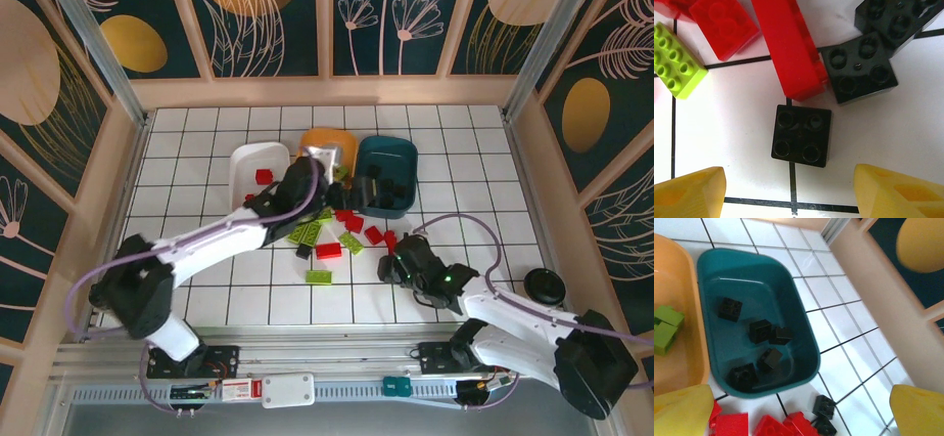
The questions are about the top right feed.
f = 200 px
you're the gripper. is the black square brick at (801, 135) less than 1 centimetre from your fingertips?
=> No
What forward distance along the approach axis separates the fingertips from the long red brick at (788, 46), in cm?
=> Estimated 3.8 centimetres.
